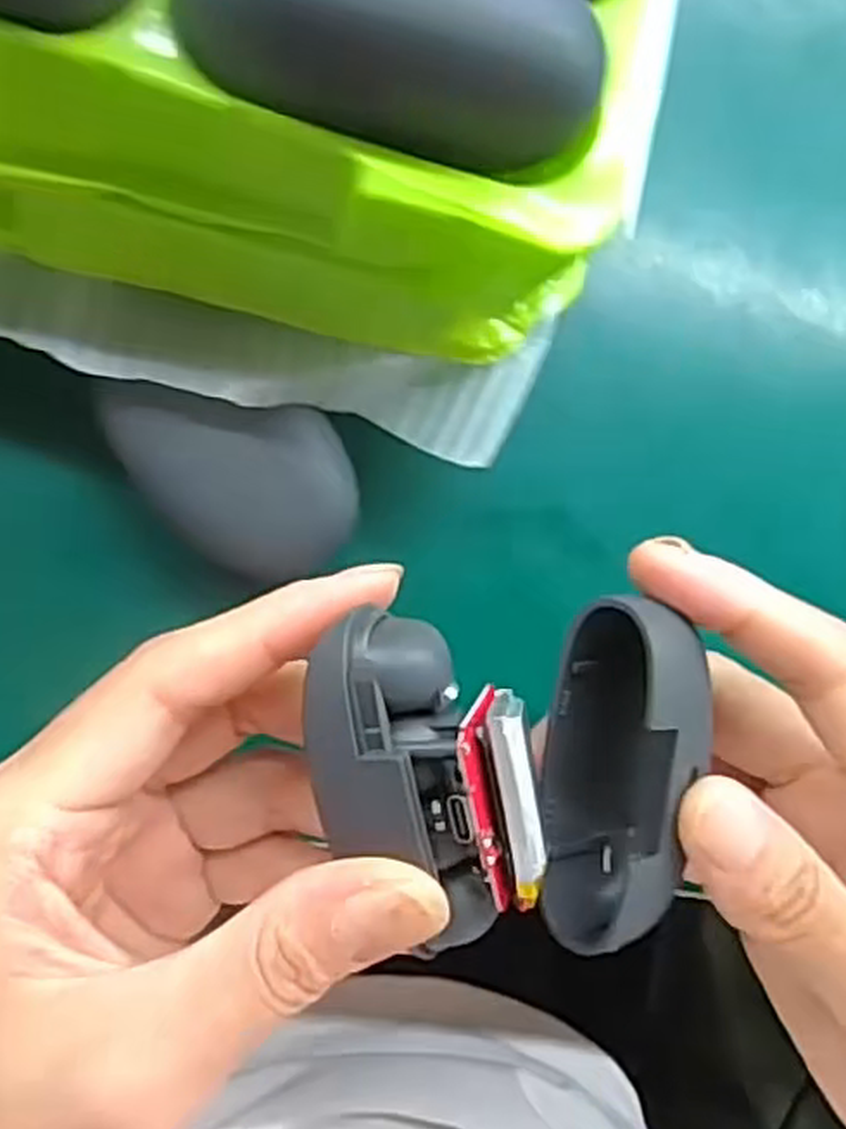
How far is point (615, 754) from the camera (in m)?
0.179
